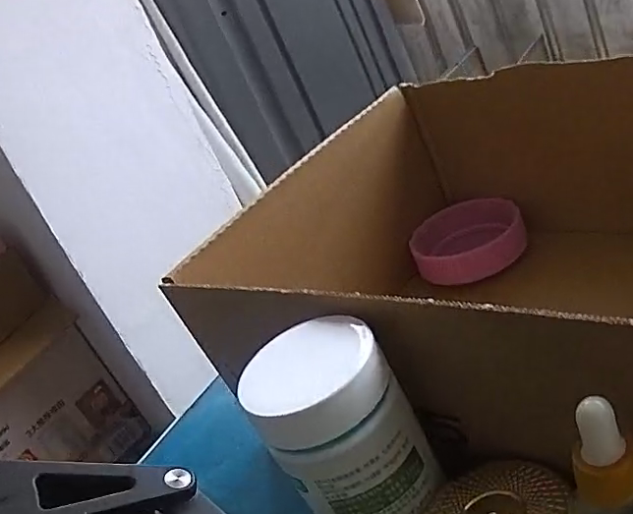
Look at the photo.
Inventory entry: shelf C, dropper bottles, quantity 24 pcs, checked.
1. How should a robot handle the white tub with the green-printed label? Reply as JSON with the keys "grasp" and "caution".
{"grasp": "close around the sides of the body, below the cap", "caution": "keep it upright and don't lift by the cap, which may be loose"}
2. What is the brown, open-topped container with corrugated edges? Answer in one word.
Box
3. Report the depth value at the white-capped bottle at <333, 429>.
About 226 mm.
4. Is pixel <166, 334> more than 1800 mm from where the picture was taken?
No.
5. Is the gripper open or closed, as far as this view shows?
Can't tell from this view
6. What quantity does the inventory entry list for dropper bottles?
24 pcs
